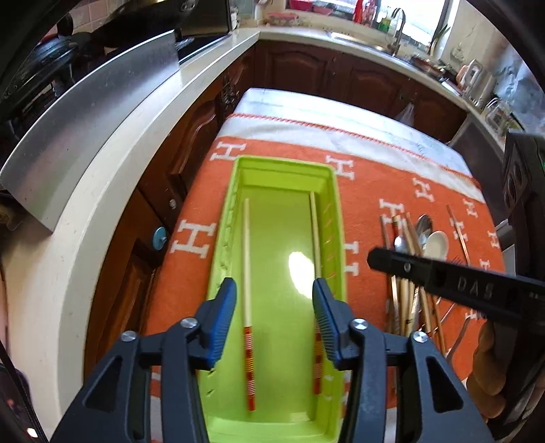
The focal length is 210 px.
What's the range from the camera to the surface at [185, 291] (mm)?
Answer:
203 millimetres
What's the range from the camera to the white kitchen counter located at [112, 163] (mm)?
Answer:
158 millimetres
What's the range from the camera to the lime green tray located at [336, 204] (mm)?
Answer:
214 millimetres
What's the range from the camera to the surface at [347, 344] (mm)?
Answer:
70 millimetres
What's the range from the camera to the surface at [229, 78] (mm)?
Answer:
450 millimetres
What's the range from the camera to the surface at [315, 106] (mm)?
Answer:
401 millimetres
